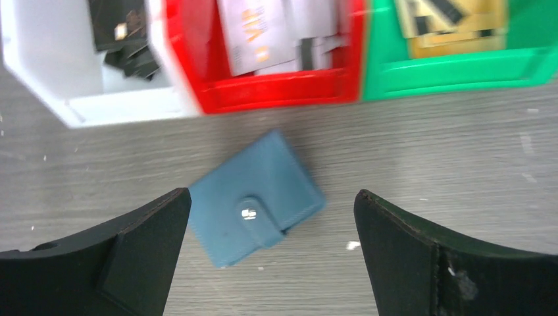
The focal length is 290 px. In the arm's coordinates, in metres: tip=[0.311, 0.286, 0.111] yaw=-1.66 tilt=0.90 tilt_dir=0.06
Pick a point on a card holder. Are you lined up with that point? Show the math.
Card holder: at (256, 197)
Where the gripper would land if it went straight down: (289, 186)
Error right in the picture ≈ -0.025 m
Error up in the picture ≈ -0.008 m
Picture right, in the arm's axes = (cos(yaw), sin(yaw)) = (cos(-1.66), sin(-1.66)) = (-0.089, -0.996)
Picture up, in the arm's axes = (-sin(yaw), cos(yaw)) = (0.996, -0.089)
Move = error right × picture right + error up × picture up = -0.025 × (-0.089, -0.996) + (-0.008) × (0.996, -0.089) = (-0.006, 0.026) m
Goal = tip + move = (0.311, 0.286) + (-0.006, 0.026) = (0.305, 0.312) m
Length of the move = √((-0.006)² + 0.026²) = 0.027 m
Lined up (within 0.02 m)? 0.027 ≥ 0.02, so no
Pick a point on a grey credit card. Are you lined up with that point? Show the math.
Grey credit card: at (260, 49)
Where the gripper would land if it went straight down: (289, 186)
Error right in the picture ≈ -0.023 m
Error up in the picture ≈ 0.110 m
Picture right, in the arm's axes = (cos(yaw), sin(yaw)) = (cos(-1.66), sin(-1.66)) = (-0.089, -0.996)
Picture up, in the arm's axes = (-sin(yaw), cos(yaw)) = (0.996, -0.089)
Move = error right × picture right + error up × picture up = -0.023 × (-0.089, -0.996) + 0.110 × (0.996, -0.089) = (0.112, 0.013) m
Goal = tip + move = (0.311, 0.286) + (0.112, 0.013) = (0.423, 0.299) m
Length of the move = √(0.112² + 0.013²) = 0.113 m
Lined up (within 0.02 m)? 0.113 ≥ 0.02, so no
